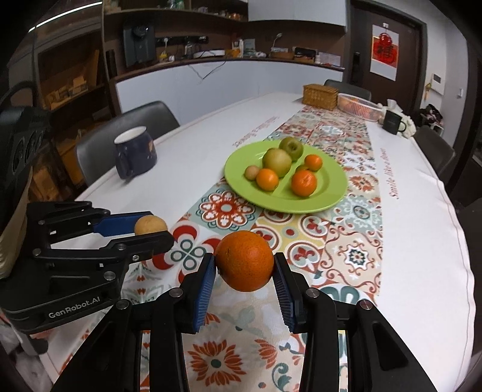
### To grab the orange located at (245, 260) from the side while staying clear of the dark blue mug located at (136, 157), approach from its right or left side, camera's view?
right

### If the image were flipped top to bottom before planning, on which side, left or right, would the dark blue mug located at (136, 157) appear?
left

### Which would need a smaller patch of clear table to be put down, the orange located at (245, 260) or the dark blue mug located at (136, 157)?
the orange

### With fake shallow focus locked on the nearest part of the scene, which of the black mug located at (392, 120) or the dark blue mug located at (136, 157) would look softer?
the black mug

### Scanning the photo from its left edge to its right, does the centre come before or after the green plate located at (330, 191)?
before

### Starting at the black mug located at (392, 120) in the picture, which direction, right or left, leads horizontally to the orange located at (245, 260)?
left

